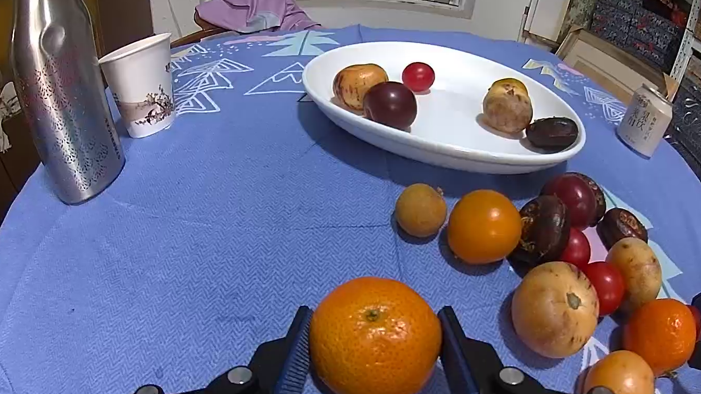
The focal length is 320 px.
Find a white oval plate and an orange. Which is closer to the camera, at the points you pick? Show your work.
White oval plate: at (446, 134), depth ≈ 24.0 cm
Orange: at (374, 335), depth ≈ 9.4 cm
Depths: 9.4 < 24.0
Closer: orange
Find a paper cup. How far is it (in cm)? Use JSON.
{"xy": [137, 70], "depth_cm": 18.1}
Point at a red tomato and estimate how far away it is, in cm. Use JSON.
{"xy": [608, 282], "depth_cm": 13.4}
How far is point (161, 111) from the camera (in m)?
0.224
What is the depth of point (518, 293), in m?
0.131
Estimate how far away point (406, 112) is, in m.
0.210
